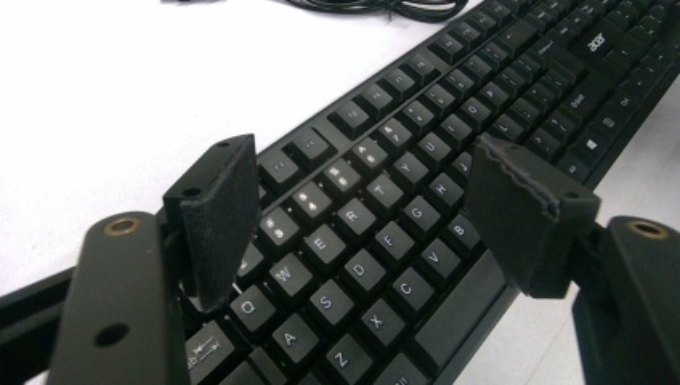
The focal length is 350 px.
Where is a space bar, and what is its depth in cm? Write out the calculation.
Position in the image: (440, 337)
Edges: (444, 300), (475, 325)
Apparent span = √((475 - 444)² + (325 - 300)²) = 40 px
Real span ≈ 1.6 cm
Distance from the camera = focal length × real span / apparent span = 350 × 1.6 / 40 = 14.0 cm
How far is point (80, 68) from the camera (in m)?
0.199
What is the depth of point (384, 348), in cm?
13.2
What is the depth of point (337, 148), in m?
0.171
